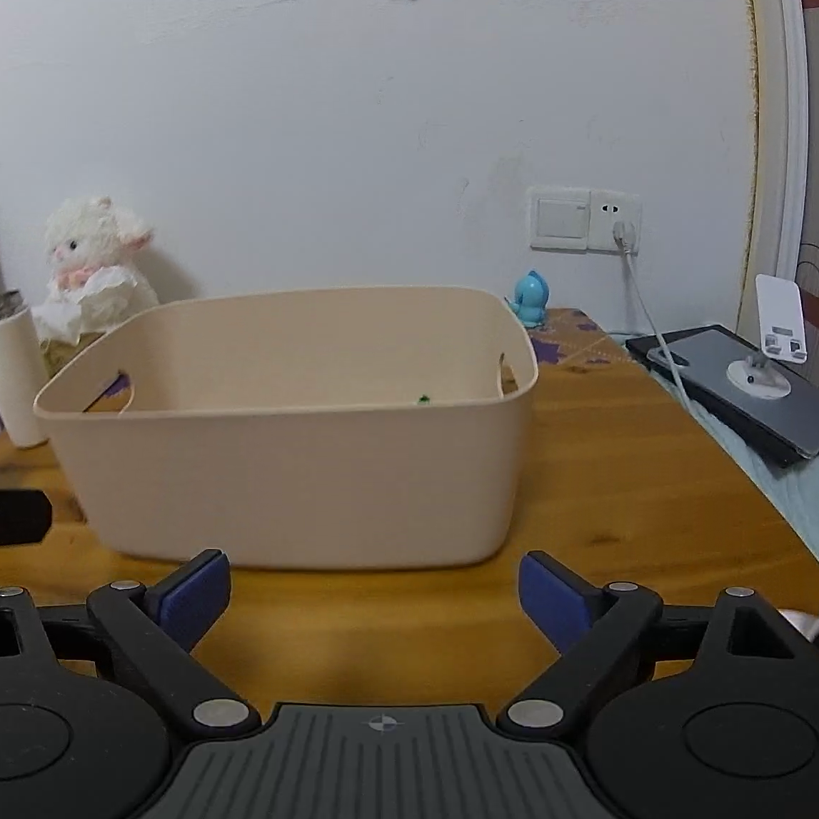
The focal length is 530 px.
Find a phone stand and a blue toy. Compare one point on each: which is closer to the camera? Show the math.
Phone stand: pixel (752, 385), depth ~ 58.0 cm
Blue toy: pixel (530, 298), depth ~ 64.9 cm
Comparison: 58.0 < 64.9
Closer: phone stand
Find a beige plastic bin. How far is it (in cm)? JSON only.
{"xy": [299, 484], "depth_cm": 26.9}
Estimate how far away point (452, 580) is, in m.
0.309
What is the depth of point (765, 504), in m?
0.339
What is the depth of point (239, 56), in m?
0.538
